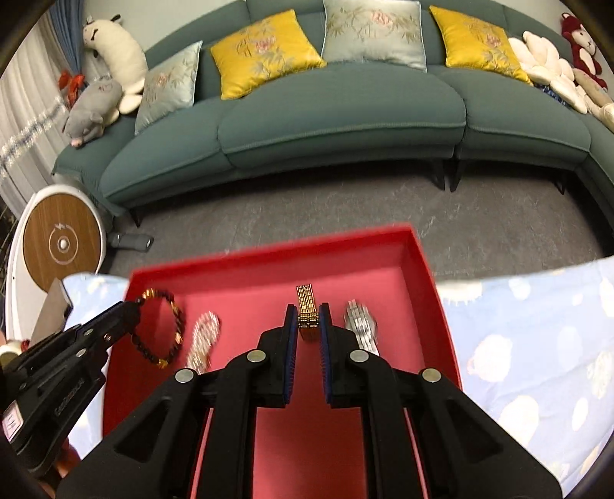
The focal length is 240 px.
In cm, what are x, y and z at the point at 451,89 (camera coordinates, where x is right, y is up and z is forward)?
(40.7, 45.1, 46.1)

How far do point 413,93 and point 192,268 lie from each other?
64.1 cm

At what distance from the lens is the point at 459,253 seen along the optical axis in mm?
587

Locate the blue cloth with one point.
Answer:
(537, 346)

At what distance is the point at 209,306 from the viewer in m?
0.193

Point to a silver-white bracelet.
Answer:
(203, 338)

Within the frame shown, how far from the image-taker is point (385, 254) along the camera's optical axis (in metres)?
0.164

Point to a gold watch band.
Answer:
(308, 307)

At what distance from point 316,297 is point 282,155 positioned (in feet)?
1.727

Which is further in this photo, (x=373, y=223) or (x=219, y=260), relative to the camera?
(x=373, y=223)

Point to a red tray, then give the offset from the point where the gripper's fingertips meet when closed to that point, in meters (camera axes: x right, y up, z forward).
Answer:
(269, 250), offset (-0.027, 0.036, 0.032)

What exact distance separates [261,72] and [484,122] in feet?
2.523

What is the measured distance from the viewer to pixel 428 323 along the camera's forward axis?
0.127 metres

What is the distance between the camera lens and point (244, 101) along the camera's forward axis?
64.5 centimetres

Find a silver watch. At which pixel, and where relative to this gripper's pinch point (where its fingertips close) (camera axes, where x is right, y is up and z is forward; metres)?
(361,326), offset (0.034, -0.014, 0.015)

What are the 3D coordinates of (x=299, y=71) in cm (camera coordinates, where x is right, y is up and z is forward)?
(-2.8, 66.1, 70.0)

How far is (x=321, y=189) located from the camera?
869 mm

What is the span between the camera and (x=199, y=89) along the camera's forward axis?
840mm

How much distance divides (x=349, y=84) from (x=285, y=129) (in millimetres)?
236

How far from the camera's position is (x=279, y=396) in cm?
6.4

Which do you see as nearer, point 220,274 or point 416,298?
point 416,298

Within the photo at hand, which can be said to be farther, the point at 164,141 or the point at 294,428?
the point at 164,141
